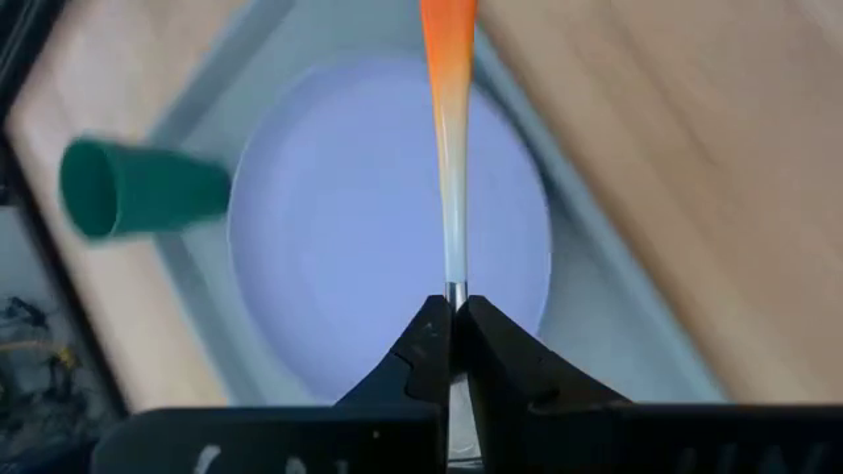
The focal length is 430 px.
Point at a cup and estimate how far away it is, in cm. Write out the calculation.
Location: (136, 188)
Edge pixels: (138, 231), (149, 148)
Size in pixels = √((149 − 138)² + (231 − 148)²) = 84 px
Physical size ≈ 6.3 cm
Distance from the camera = focal length × physical size ÷ size in pixels = 430 × 6.3 ÷ 84 = 32.2 cm
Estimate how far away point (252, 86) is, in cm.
35.2
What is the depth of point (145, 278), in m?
0.453
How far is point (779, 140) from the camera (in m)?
0.205
